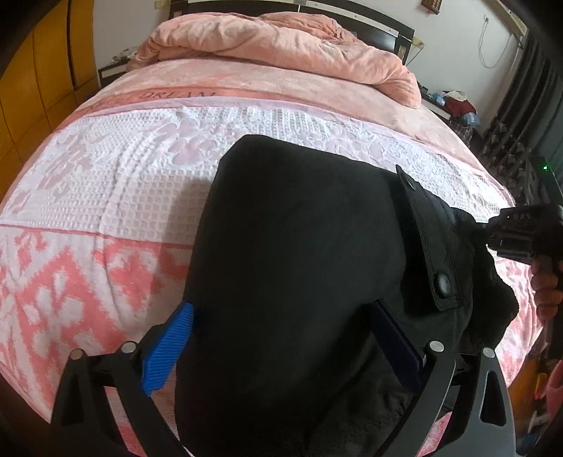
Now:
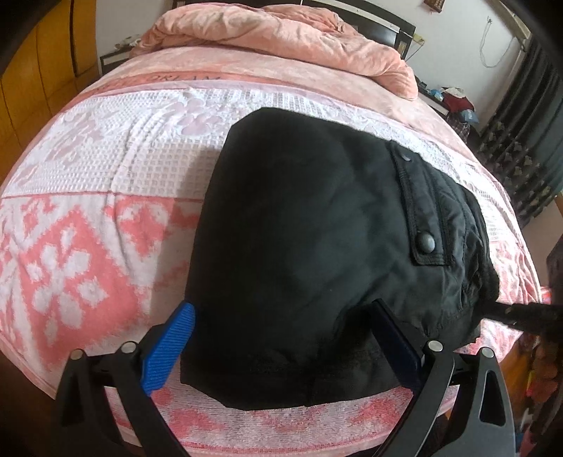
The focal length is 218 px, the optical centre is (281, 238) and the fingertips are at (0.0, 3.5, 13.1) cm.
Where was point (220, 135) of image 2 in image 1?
[214, 164]
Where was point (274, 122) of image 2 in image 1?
[265, 152]
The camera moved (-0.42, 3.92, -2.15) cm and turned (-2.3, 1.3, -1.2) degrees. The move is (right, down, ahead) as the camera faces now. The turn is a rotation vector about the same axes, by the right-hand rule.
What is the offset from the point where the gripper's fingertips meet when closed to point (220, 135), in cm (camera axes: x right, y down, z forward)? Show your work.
Same point in image 1: (214, 164)
Lens distortion: too large to triangulate
Estimated depth ~ 28.6 cm
Right of the camera ~ -9.0 cm
Down from the camera ~ -15.2 cm
Offset = (right, down, depth) - fingertips = (-9.0, -15.2, 28.6) - (0.0, 3.5, 13.1) = (-9.0, -18.7, 15.5) cm
Would closing now pinch that exact spot? no
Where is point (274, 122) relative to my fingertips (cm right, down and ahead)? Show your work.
Same point in image 1: (265, 152)
Lens distortion: too large to triangulate
Estimated depth ~ 15.5 cm
Right of the camera ~ -0.6 cm
Down from the camera ~ -9.2 cm
Offset = (right, down, depth) - fingertips = (-0.6, -9.2, 15.5) - (0.0, 3.5, 13.1) = (-0.6, -12.7, 2.4) cm
Would closing now pinch that exact spot? no
